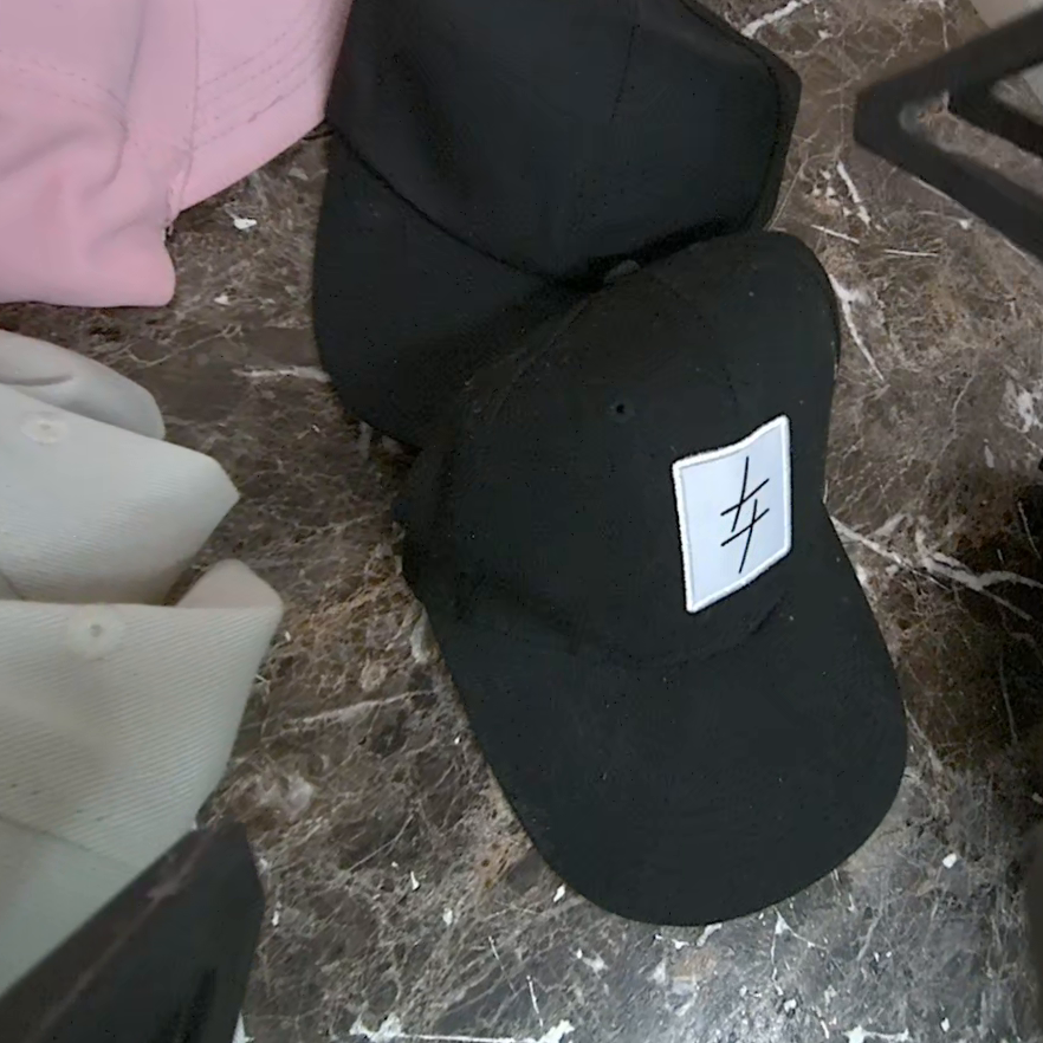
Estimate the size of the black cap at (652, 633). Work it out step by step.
True size ≈ 19.6 cm
Edge pixels: (596, 293), (700, 922)
Size in pixels = √((700 - 596)² + (922 - 293)²) = 638 px
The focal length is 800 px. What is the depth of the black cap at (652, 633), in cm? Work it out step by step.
Distance from the camera = focal length · true size / size in pixels = 800 · 19.6 / 638 = 24.6 cm
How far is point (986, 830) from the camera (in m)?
0.320
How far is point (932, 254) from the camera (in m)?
0.450
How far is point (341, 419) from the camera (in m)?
0.279
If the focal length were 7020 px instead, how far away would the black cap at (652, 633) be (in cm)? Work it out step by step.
Distance from the camera = focal length · true size / size in pixels = 7020 · 19.6 / 638 = 215.7 cm
